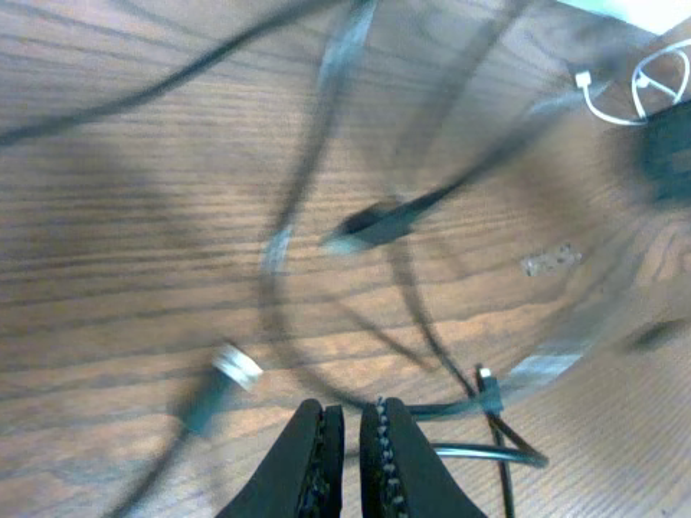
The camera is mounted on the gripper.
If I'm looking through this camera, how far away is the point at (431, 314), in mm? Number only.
291
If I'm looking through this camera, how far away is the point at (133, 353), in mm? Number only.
199
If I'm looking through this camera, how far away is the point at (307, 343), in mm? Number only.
242
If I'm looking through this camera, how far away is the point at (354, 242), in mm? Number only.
279
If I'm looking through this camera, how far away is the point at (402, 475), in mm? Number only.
64
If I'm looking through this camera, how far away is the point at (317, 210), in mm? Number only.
273
